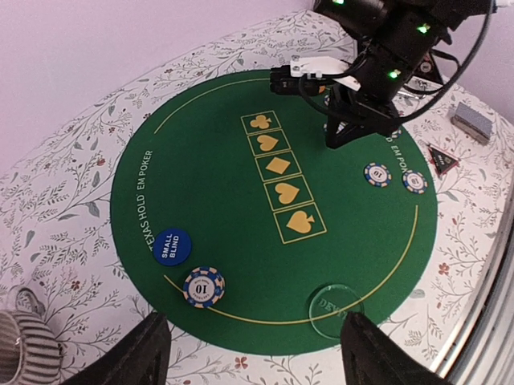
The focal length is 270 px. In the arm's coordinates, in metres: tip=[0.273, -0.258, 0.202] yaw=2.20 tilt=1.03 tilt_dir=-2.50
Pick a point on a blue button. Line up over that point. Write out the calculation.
Blue button: pixel (172, 245)
Where the gripper would land: (257, 342)
Offset right in the image ~ -0.102 m
Offset up in the image ~ 0.109 m
Image right, in the arm's axes = (cos(yaw), sin(yaw)) = (cos(2.20), sin(2.20)) = (-0.589, 0.808)
Image up, in the arm's axes = (-sin(yaw), cos(yaw)) = (-0.808, -0.589)
Move = offset right * image right + offset up * image up = -0.102 * (-0.589, 0.808) + 0.109 * (-0.808, -0.589) = (-0.028, -0.147) m
Goal = tip + move = (0.273, -0.258) + (-0.028, -0.147) = (0.245, -0.405) m
Length of the move = sqrt((-0.028)**2 + (-0.147)**2) = 0.150 m
Lined up already (within 0.02 m)? 0.150 >= 0.02, so no
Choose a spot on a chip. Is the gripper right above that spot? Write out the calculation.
Chip: pixel (377, 174)
Where the gripper would land: (257, 342)
Offset right in the image ~ 0.171 m
Offset up in the image ~ 0.209 m
Image right, in the arm's axes = (cos(yaw), sin(yaw)) = (cos(2.20), sin(2.20)) = (-0.589, 0.808)
Image up, in the arm's axes = (-sin(yaw), cos(yaw)) = (-0.808, -0.589)
Move = offset right * image right + offset up * image up = 0.171 * (-0.589, 0.808) + 0.209 * (-0.808, -0.589) = (-0.270, 0.015) m
Goal = tip + move = (0.273, -0.258) + (-0.270, 0.015) = (0.003, -0.243) m
Length of the move = sqrt((-0.270)**2 + 0.015**2) = 0.270 m
Lined up (within 0.02 m)? 0.270 >= 0.02, so no
